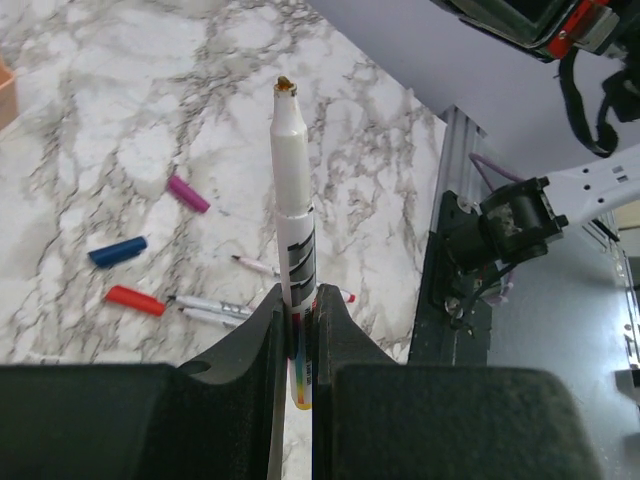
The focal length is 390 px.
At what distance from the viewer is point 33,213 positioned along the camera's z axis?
0.284 m

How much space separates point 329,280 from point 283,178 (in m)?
0.327

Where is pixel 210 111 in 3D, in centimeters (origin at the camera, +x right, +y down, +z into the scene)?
(-11.8, -14.0, 40.8)

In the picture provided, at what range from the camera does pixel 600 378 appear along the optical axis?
25.13 inches

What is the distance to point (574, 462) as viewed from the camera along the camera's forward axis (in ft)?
0.099

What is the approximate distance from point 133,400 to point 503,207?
0.471 m

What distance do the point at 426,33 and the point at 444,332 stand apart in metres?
0.458

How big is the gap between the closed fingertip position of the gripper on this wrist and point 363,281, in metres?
0.293

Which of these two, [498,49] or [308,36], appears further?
[498,49]

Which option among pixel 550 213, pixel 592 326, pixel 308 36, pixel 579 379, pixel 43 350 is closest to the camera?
pixel 43 350

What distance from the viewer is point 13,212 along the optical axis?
27.8 cm

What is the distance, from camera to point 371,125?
55.5 centimetres

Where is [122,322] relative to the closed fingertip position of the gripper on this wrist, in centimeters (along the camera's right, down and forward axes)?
(-14.3, 3.9, 14.1)

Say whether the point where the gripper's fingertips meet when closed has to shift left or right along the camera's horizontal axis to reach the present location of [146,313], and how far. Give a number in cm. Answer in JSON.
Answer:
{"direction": "left", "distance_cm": 13.0}

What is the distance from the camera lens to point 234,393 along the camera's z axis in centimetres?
4.3

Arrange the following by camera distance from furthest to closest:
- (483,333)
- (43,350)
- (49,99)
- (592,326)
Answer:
(592,326), (483,333), (49,99), (43,350)

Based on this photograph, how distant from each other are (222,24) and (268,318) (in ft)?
1.549

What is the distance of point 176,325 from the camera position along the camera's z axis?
311 millimetres

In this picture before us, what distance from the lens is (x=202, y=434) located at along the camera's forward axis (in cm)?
3.5

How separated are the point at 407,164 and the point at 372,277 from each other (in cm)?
20.7

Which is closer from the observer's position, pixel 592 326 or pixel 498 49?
pixel 498 49

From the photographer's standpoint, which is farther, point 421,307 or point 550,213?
point 421,307

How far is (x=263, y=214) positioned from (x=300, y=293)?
0.294 meters

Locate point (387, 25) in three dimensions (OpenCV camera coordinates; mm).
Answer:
(100, -346, 613)

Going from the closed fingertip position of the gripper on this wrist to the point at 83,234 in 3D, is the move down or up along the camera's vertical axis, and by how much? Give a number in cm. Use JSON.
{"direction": "up", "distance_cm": 2.7}

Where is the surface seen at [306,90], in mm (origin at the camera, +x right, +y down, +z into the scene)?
(-22, -200, 507)

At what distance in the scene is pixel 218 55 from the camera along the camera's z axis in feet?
1.459
